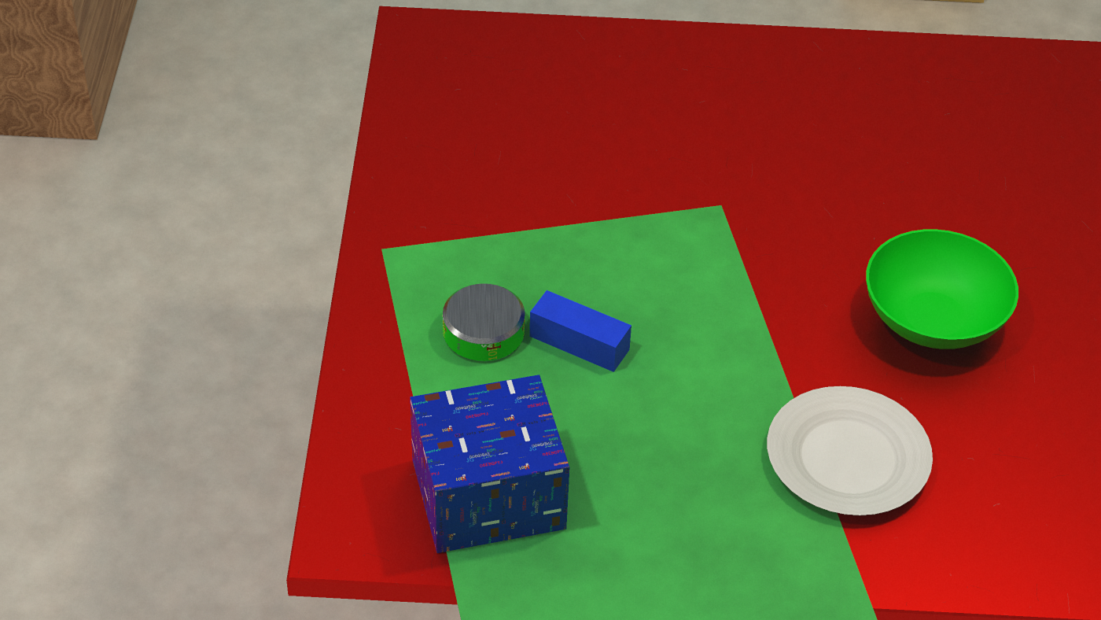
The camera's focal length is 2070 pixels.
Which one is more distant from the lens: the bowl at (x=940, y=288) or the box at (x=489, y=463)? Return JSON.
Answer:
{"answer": "bowl"}
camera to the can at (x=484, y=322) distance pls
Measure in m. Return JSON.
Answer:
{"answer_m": 2.12}
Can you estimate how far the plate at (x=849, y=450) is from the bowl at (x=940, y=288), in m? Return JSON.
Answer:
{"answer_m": 0.25}
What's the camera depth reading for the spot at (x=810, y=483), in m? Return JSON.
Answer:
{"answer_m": 2.02}
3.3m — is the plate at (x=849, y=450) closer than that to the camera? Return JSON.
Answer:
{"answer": true}
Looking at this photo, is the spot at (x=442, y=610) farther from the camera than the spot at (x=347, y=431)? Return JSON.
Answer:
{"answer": true}
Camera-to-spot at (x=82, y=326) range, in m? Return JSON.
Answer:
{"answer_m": 3.14}
